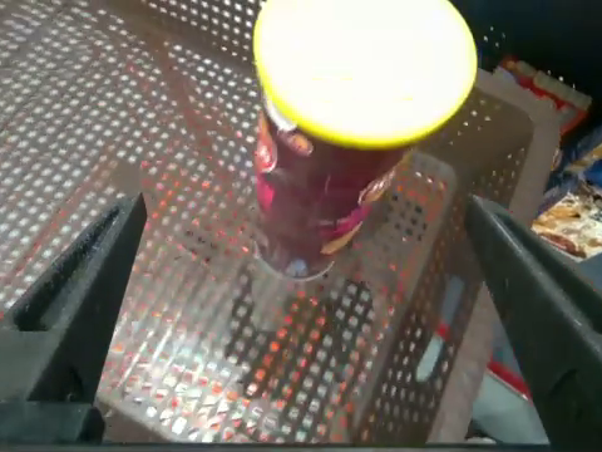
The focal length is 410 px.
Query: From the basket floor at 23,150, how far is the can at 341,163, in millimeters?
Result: Approximately 296 millimeters.
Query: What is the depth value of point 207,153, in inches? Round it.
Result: Maybe 13 inches.
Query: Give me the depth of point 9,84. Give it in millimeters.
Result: I'd estimate 324 millimeters.
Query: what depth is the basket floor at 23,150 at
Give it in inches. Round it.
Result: Its depth is about 12 inches.
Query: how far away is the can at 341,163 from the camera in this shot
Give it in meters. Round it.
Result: Its depth is about 0.13 meters.
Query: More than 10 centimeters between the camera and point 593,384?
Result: Nope.
